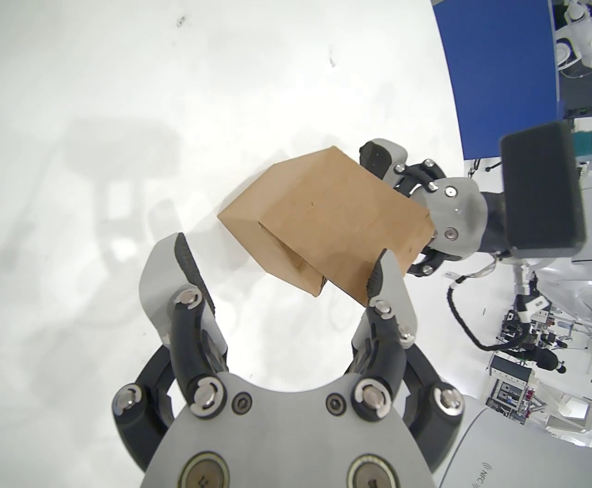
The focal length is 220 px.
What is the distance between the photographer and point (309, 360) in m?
0.299

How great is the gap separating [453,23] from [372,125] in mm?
273

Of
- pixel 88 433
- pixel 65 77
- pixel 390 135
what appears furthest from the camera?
pixel 390 135

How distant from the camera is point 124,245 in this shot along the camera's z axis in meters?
0.161

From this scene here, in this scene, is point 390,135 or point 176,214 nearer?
point 176,214

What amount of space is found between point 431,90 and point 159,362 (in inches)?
20.31

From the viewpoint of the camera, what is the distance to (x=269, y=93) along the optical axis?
20.5 cm

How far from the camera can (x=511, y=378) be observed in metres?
4.489

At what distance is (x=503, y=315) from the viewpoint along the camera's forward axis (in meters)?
4.675

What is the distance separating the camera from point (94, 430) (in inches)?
6.50

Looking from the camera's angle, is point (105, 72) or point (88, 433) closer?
point (105, 72)

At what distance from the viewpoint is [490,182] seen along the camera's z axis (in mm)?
2792

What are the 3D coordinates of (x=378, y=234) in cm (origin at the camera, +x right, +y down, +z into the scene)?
(5.5, -1.0, 13.5)

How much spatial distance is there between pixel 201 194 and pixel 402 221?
6.16 inches

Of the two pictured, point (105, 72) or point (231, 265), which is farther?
point (231, 265)

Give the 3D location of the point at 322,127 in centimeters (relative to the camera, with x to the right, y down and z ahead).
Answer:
(3.9, -13.8, 24.6)

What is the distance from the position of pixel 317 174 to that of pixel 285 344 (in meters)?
0.210

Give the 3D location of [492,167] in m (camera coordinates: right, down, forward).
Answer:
(2.571, -1.043, 2.621)

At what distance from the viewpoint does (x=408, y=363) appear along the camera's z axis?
76 mm

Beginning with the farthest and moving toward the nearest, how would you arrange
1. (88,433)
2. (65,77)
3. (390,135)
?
1. (390,135)
2. (88,433)
3. (65,77)

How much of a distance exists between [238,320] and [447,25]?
57.1 centimetres

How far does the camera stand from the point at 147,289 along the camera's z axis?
8.6 cm

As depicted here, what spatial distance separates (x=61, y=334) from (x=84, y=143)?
13.4 centimetres
